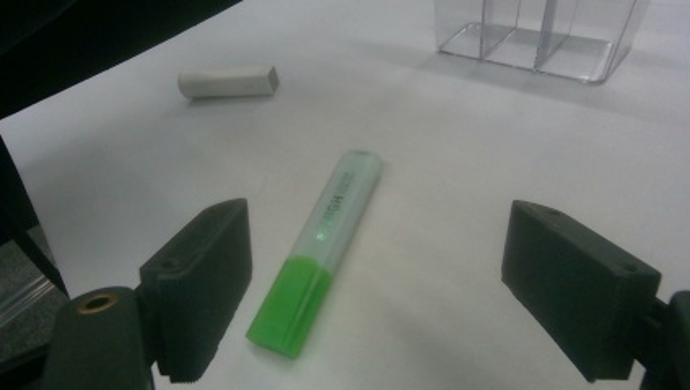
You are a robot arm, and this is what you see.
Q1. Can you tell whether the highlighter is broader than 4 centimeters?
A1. no

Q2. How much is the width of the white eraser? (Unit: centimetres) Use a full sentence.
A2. The width of the white eraser is 2.3 centimeters.

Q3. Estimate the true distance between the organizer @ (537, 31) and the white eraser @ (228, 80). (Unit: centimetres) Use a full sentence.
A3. Taking depth into account, the organizer and the white eraser are 23.8 centimeters apart.

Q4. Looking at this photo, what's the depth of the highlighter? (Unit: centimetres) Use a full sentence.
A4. Relative to the camera, the highlighter sits at a depth of 17.1 centimeters.

